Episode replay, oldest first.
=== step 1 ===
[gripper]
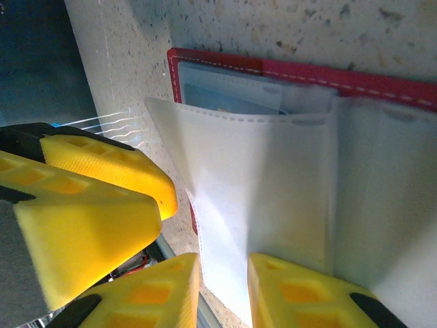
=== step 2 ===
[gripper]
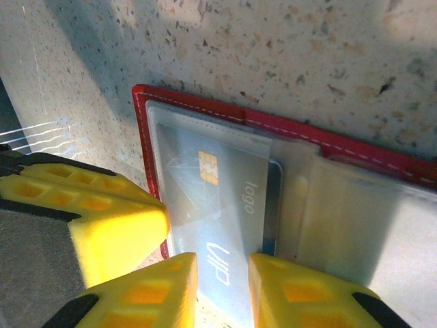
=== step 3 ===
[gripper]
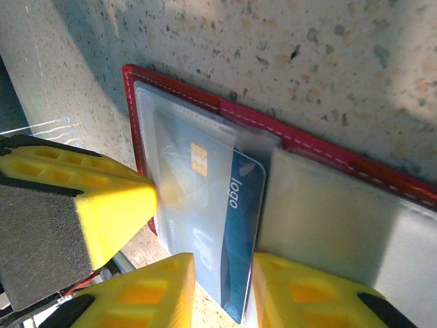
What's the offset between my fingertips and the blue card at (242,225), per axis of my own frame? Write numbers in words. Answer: right: seven millimetres, then up: thirteen millimetres, then forward: five millimetres
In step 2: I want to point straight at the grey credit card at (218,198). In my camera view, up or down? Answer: up
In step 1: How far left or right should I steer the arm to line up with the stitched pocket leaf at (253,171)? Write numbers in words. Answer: right: eight millimetres
